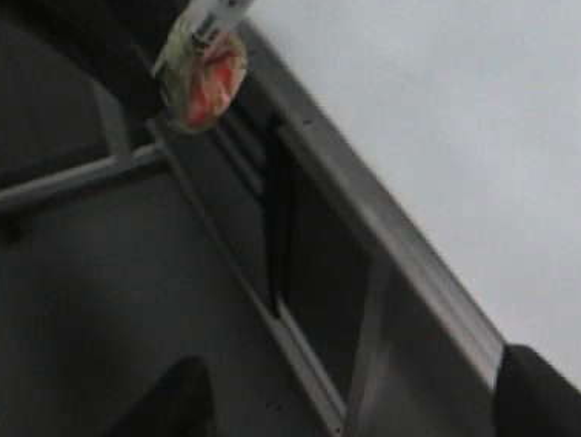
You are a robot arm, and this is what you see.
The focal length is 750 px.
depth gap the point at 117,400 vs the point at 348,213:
0.87 meters
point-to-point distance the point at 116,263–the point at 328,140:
1.08 meters
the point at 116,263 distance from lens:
1.41 meters
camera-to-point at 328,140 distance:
0.39 meters
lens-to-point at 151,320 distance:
1.33 meters
